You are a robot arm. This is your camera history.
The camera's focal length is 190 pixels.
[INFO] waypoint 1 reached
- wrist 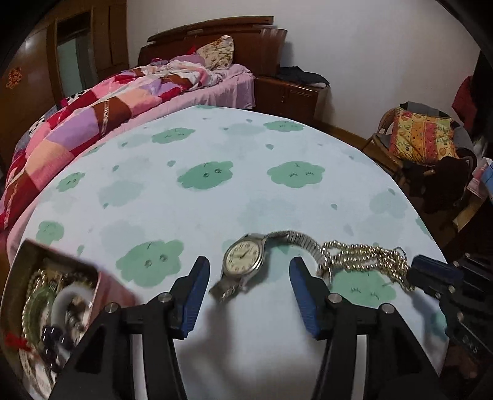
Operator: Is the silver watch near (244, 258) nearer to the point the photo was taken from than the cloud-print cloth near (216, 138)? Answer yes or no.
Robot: yes
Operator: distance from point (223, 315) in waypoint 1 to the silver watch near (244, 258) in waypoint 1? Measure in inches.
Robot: 1.8 in
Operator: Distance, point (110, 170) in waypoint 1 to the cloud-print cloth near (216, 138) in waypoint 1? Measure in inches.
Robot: 6.4 in
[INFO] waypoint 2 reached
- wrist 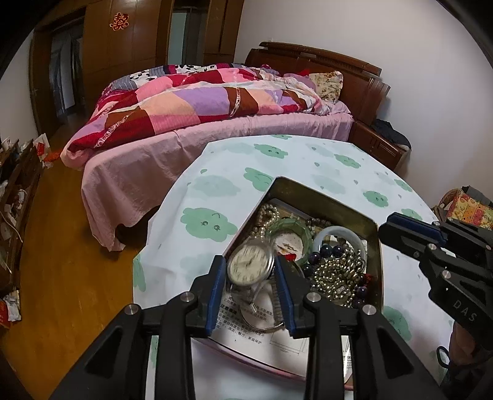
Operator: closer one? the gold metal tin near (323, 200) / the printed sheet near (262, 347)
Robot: the printed sheet
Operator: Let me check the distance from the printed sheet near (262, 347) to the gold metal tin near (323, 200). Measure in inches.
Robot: 7.0 in
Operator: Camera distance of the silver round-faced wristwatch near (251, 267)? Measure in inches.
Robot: 4.4 in
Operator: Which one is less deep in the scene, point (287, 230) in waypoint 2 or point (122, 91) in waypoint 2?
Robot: point (287, 230) in waypoint 2
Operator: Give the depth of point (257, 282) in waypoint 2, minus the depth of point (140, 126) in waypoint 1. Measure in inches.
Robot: -7.3 in
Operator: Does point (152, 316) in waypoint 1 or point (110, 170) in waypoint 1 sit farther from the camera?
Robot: point (110, 170) in waypoint 1
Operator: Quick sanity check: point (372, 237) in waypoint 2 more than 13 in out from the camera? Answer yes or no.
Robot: no
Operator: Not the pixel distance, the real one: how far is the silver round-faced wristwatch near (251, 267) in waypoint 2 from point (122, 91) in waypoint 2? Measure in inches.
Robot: 60.1 in
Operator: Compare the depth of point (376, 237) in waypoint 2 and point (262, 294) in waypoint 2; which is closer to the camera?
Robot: point (262, 294) in waypoint 2
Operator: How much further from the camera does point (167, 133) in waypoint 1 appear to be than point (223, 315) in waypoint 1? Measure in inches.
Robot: 5.9 in
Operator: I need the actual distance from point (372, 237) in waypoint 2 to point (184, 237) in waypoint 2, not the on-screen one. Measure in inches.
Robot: 8.8 in
